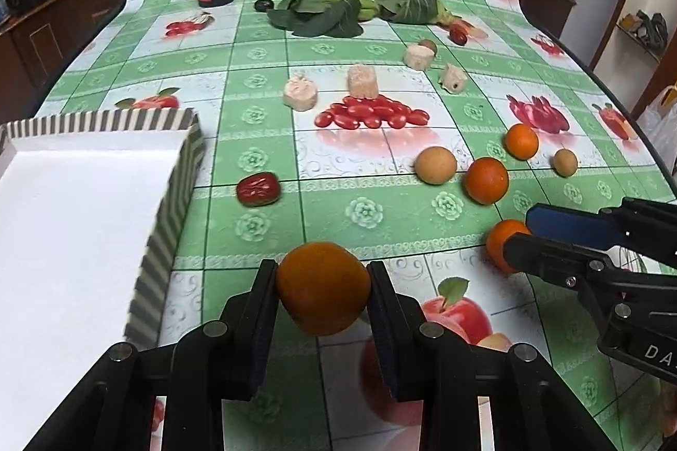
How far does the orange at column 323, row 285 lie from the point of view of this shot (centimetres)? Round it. around 10 centimetres
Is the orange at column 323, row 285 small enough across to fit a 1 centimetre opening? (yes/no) no
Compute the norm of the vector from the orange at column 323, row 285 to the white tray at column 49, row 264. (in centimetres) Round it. around 19 centimetres
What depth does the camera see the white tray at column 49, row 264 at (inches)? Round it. around 6 inches
